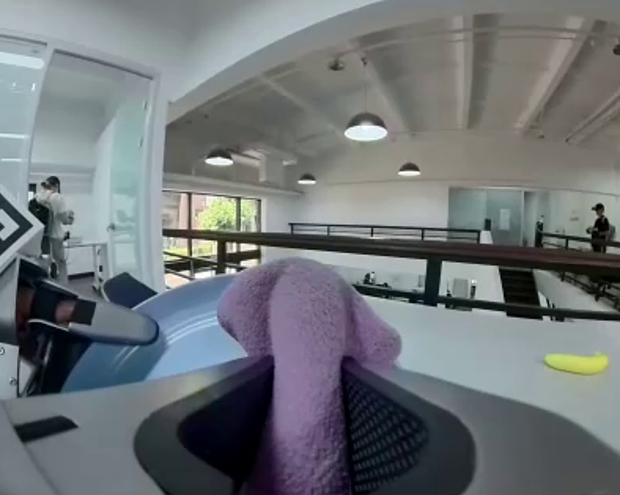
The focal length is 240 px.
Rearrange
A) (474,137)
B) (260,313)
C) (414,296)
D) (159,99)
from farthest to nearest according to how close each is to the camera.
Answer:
1. (474,137)
2. (159,99)
3. (414,296)
4. (260,313)

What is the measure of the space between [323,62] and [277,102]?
1575 mm

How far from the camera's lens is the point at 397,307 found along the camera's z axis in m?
0.861

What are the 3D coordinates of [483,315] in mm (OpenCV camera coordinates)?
(636, 252, 742)

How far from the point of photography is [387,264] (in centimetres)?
691.9

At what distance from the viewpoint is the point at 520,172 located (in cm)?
487.3

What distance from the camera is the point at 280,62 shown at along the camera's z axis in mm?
1465

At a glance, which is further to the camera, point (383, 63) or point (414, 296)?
point (383, 63)

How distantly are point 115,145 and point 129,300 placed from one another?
189.5 cm

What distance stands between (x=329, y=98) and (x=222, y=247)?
13.880 ft

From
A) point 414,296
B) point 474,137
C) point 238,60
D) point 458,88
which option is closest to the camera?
point 414,296

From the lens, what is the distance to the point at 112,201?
2.095m

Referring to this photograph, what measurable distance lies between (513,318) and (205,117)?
625.0 centimetres

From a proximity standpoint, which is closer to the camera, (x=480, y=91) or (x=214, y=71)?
(x=214, y=71)

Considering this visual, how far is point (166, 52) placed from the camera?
1.731 metres

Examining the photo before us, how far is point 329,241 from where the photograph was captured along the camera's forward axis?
1192 millimetres

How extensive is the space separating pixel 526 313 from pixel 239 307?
111.9cm

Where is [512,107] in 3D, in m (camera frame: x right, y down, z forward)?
(4.635, -3.182, 3.945)

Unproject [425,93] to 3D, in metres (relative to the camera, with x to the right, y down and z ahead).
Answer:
(2.482, -3.299, 4.242)

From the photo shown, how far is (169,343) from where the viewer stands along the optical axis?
20.4 centimetres

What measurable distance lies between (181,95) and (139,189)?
0.980m

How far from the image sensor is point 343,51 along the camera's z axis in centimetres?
292.3

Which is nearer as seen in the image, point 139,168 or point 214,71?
point 214,71
